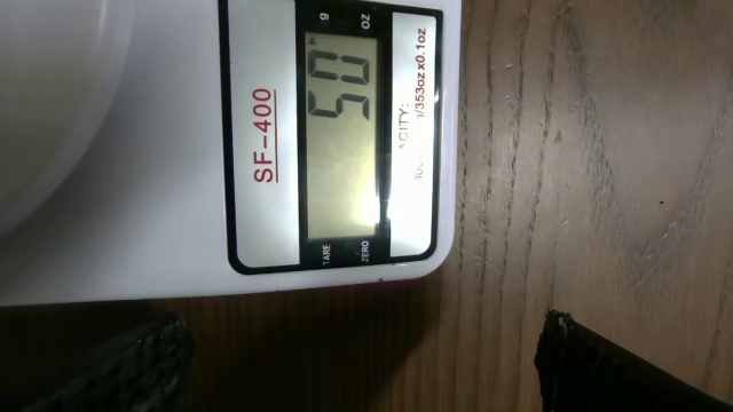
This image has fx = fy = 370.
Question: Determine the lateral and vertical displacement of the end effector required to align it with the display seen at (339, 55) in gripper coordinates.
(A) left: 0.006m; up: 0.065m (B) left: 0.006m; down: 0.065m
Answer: A

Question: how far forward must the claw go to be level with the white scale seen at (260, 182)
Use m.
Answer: 0.014m

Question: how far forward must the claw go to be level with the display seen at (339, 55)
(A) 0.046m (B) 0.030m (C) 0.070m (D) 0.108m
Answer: B

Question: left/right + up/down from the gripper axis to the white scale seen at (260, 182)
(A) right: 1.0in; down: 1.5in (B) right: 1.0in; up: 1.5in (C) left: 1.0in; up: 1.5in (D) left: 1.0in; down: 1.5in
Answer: C

